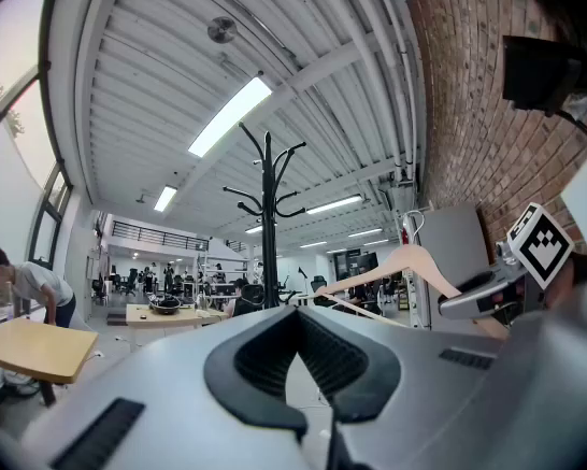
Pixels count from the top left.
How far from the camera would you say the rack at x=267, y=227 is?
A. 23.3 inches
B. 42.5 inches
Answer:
A
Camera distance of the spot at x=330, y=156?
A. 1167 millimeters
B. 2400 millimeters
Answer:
B
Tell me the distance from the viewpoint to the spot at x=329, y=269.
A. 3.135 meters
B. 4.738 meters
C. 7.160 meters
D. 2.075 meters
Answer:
B
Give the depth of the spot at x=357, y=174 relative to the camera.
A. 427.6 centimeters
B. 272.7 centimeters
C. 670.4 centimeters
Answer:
B
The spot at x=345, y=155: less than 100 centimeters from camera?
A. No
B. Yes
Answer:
A
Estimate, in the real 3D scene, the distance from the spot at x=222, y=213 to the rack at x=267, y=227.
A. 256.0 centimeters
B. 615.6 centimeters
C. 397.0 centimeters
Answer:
C
